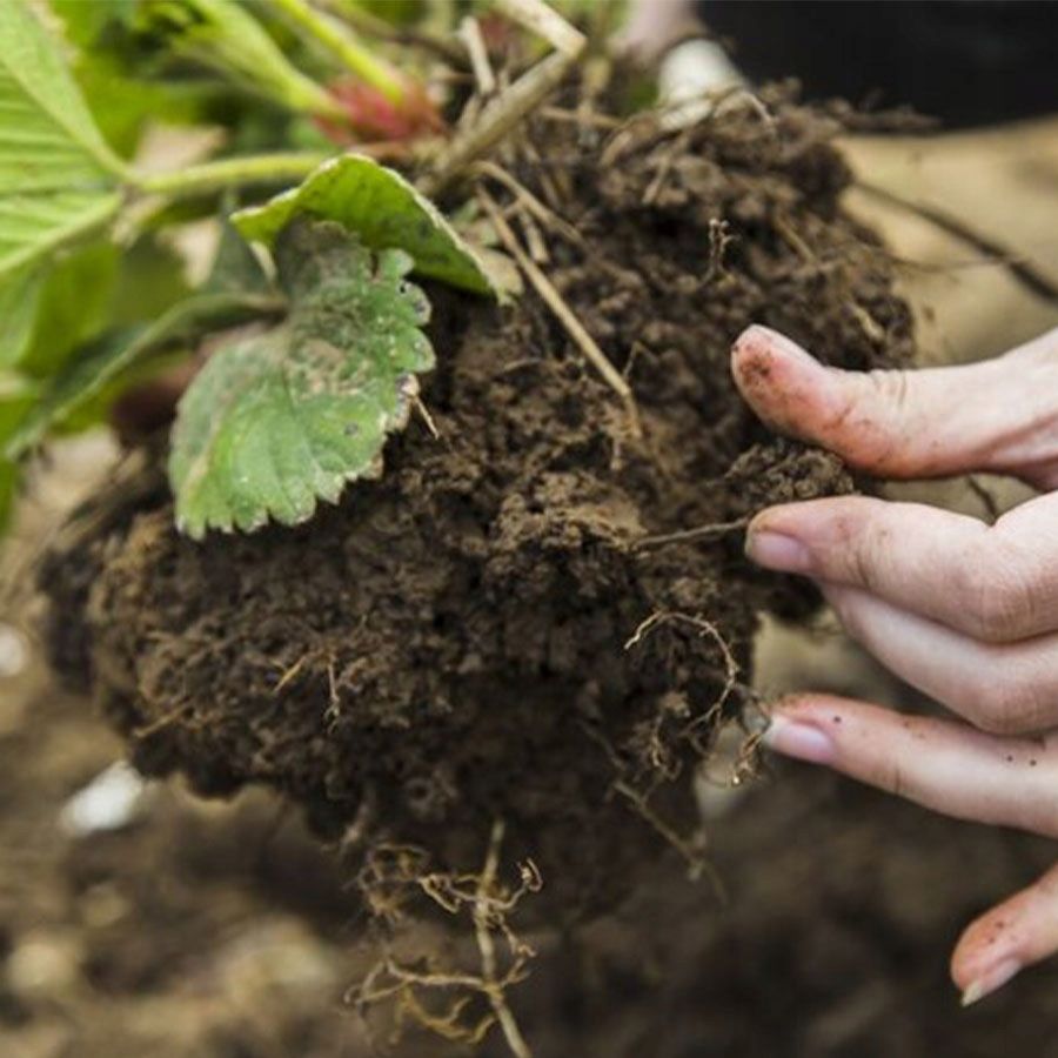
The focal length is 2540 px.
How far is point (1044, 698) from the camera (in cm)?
41.5
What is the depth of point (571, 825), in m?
0.465
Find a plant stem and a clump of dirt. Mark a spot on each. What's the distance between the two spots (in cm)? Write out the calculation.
Plant stem: pixel (228, 174), depth: about 47.0 cm
Clump of dirt: pixel (519, 533), depth: about 42.8 cm
Offset across the image: about 8.5 cm
Depth offset = 47.0 - 42.8 = 4.2 cm
Total distance = sqrt(offset across the image^2 + depth offset^2) = sqrt(8.5^2 + 4.2^2) = 9.5 cm
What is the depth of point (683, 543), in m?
0.440
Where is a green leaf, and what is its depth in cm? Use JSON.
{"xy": [303, 388], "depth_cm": 43.7}
